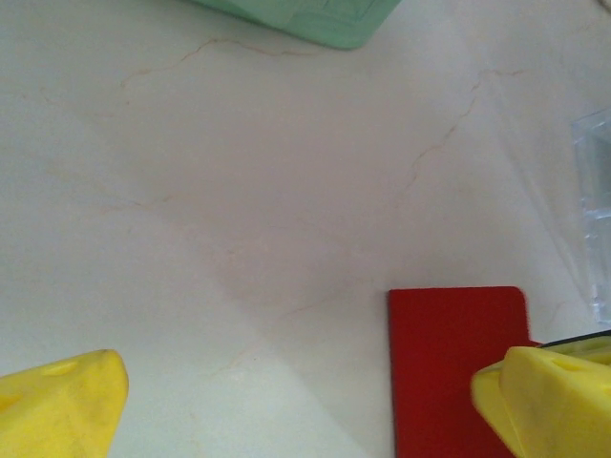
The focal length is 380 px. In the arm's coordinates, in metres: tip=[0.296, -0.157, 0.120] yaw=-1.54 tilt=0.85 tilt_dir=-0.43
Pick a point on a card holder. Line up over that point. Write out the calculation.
Card holder: pixel (451, 364)
Where the gripper would land: (216, 355)
Offset right in the picture ≈ 0.133 m
Offset up in the picture ≈ -0.008 m
Picture right, in the arm's axes = (cos(yaw), sin(yaw)) = (cos(-1.54), sin(-1.54)) = (0.031, -1.000)
Picture up, in the arm's axes = (-sin(yaw), cos(yaw)) = (1.000, 0.031)
Move = offset right * picture right + offset up * picture up = 0.133 * (0.031, -1.000) + (-0.008) * (1.000, 0.031) = (-0.004, -0.133) m
Target = tip + move = (0.296, -0.157) + (-0.004, -0.133) = (0.292, -0.290) m
Length of the move = sqrt((-0.004)^2 + (-0.133)^2) = 0.133 m
Lined up to begin with (within 0.02 m)? 0.133 >= 0.02, so no
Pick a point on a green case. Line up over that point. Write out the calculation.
Green case: pixel (305, 14)
Where the gripper would land: (216, 355)
Offset right in the picture ≈ 0.033 m
Offset up in the picture ≈ 0.190 m
Picture right, in the arm's axes = (cos(yaw), sin(yaw)) = (cos(-1.54), sin(-1.54)) = (0.031, -1.000)
Picture up, in the arm's axes = (-sin(yaw), cos(yaw)) = (1.000, 0.031)
Move = offset right * picture right + offset up * picture up = 0.033 * (0.031, -1.000) + 0.190 * (1.000, 0.031) = (0.191, -0.027) m
Target = tip + move = (0.296, -0.157) + (0.191, -0.027) = (0.487, -0.184) m
Length of the move = sqrt(0.191^2 + (-0.027)^2) = 0.193 m
Lined up to begin with (within 0.02 m)? 0.193 >= 0.02, so no
